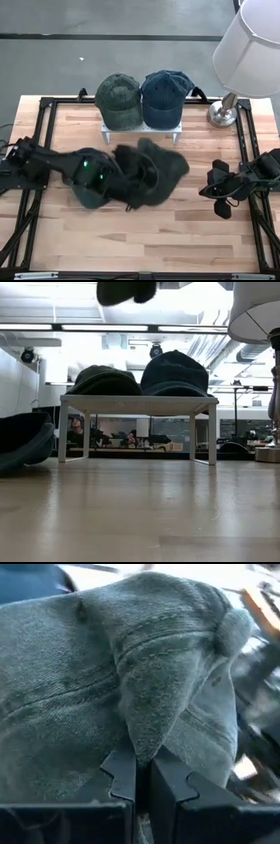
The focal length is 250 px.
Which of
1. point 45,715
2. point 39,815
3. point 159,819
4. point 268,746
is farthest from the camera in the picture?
point 268,746

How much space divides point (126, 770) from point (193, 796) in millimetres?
20

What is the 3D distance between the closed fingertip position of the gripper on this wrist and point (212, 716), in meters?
0.036

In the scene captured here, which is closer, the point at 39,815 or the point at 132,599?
the point at 39,815

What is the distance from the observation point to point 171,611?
0.311 ft

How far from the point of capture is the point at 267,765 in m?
0.288

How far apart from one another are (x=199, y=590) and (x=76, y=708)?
6.6cm

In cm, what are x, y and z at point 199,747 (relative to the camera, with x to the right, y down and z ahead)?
(2.4, 1.8, 10.9)

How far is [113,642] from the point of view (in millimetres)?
98

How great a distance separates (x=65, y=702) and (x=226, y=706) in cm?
7.1

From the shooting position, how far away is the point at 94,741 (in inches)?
3.80

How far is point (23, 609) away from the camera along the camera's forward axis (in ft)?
0.372

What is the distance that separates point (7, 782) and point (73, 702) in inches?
1.77

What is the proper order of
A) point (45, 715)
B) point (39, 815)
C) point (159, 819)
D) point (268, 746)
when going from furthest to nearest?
point (268, 746) → point (45, 715) → point (159, 819) → point (39, 815)

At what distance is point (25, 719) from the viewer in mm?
96

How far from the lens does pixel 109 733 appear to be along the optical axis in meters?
0.098

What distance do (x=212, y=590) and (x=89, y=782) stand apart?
0.272ft

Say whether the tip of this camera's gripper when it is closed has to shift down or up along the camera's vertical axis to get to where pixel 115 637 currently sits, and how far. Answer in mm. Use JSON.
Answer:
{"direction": "up", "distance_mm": 46}

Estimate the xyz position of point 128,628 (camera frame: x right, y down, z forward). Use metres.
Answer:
(-0.005, -0.028, 0.094)

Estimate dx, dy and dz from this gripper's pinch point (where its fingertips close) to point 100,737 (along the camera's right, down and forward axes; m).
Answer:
(-0.014, -0.007, -0.013)

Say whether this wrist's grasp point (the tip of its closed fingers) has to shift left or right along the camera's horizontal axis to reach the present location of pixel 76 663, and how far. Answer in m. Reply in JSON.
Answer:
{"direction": "left", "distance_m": 0.025}

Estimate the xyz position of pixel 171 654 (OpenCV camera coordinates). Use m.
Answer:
(0.011, -0.017, 0.091)

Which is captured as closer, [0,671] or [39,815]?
[39,815]

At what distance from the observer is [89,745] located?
0.096 m

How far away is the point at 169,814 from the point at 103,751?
4.0 centimetres

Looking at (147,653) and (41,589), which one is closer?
(147,653)

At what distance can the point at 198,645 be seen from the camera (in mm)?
96
